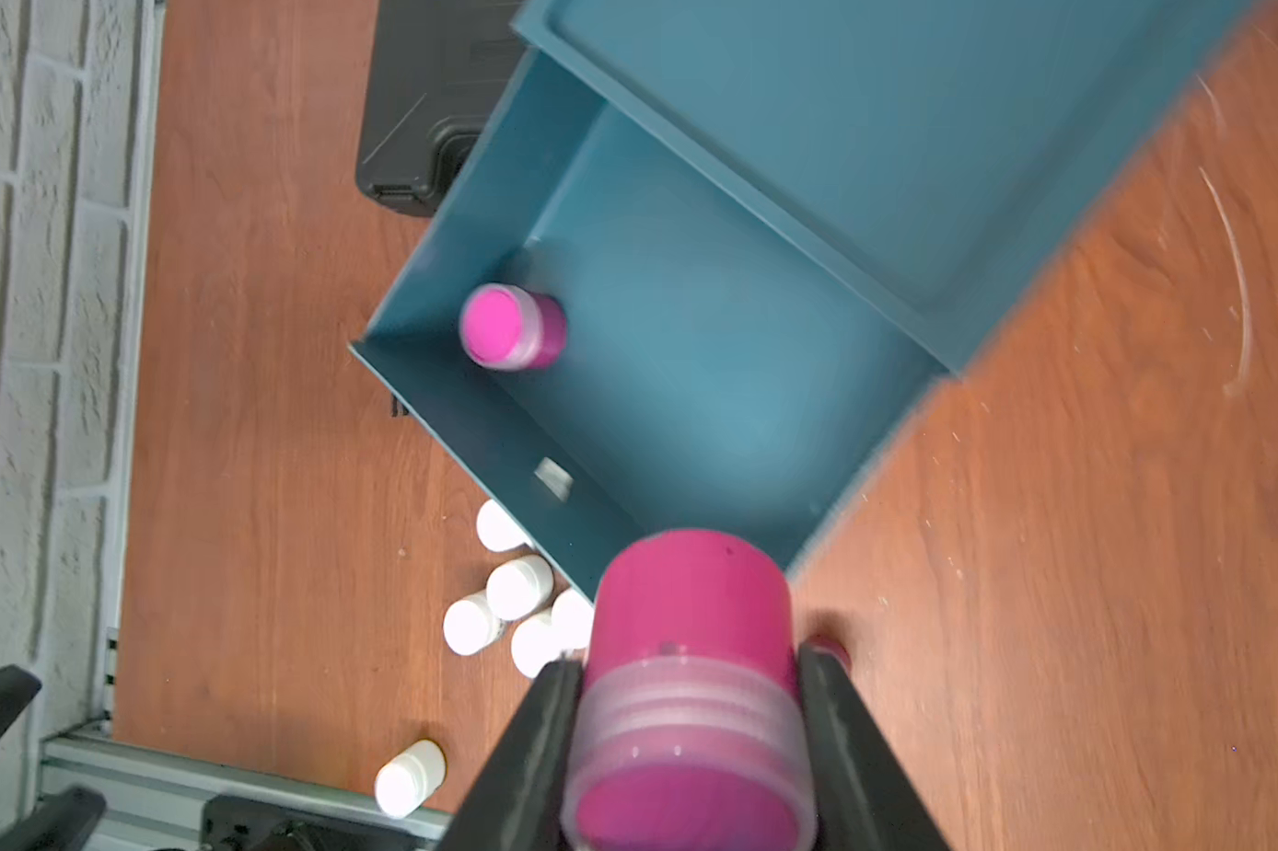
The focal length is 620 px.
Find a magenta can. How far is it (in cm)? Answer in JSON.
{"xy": [687, 804], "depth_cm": 6.6}
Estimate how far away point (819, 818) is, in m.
0.071
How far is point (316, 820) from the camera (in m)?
0.463
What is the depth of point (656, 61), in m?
0.205
